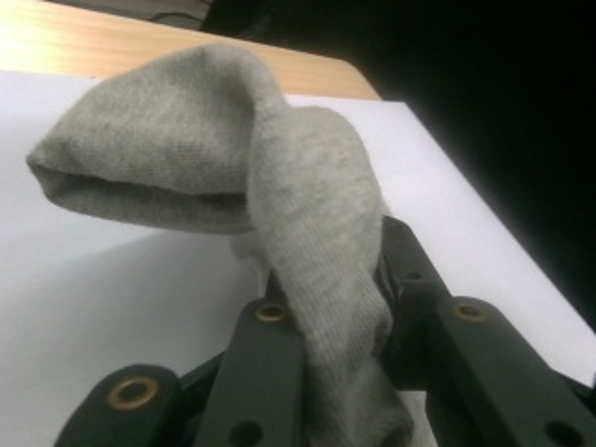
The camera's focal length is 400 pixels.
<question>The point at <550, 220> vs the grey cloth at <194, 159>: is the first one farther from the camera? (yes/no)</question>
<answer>Yes.</answer>
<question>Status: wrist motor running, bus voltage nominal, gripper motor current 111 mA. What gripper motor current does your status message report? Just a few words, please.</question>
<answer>111 mA</answer>
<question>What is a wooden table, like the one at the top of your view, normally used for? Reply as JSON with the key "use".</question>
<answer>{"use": "holding things up on a flat surface"}</answer>
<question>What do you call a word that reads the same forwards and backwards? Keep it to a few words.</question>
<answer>A palindrome</answer>
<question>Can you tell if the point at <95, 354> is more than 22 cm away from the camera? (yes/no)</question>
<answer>No.</answer>
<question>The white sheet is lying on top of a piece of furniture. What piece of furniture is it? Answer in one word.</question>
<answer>Table</answer>
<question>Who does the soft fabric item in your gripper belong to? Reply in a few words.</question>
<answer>I can't tell from the photo.</answer>
